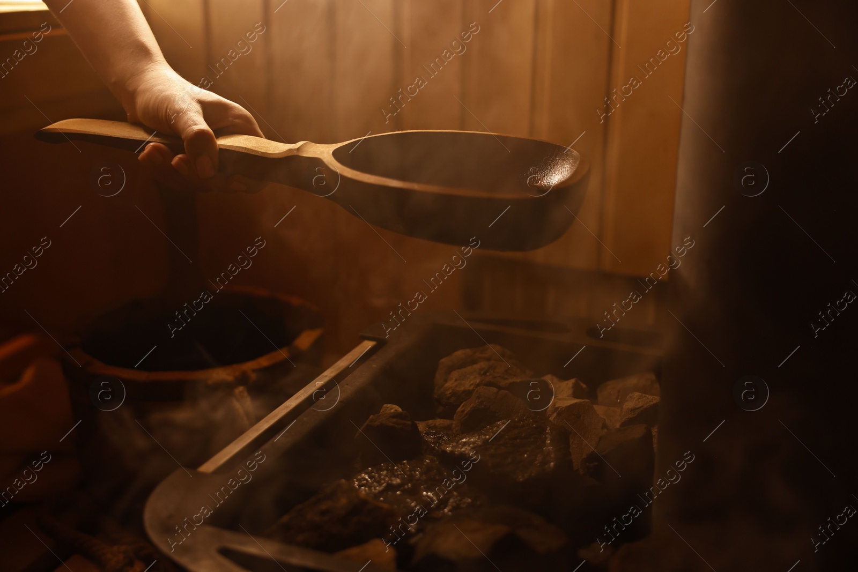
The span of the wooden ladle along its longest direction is 40.2 cm.
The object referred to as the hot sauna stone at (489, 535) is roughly 9.4 cm long.
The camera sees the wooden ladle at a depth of 80.9 cm.
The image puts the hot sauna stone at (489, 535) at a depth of 66.6 cm.
